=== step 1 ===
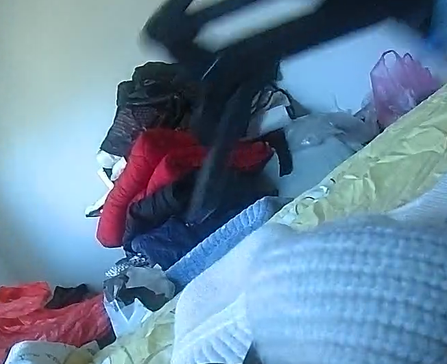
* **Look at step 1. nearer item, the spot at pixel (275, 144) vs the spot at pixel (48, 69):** spot at pixel (275, 144)
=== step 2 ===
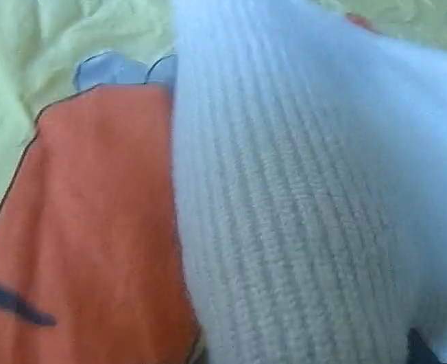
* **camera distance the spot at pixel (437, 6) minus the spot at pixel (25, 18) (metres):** 0.31
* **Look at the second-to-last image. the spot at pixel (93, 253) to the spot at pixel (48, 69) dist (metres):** 0.99
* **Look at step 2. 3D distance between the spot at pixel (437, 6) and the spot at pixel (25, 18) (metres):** 0.48
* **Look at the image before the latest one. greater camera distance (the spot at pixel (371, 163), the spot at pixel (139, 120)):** spot at pixel (139, 120)
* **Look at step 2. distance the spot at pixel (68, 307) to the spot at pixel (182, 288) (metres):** 0.04
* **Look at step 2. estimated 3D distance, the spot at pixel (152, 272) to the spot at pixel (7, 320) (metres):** 0.05
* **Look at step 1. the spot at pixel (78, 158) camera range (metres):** 2.60
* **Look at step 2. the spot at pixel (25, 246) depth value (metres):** 0.17
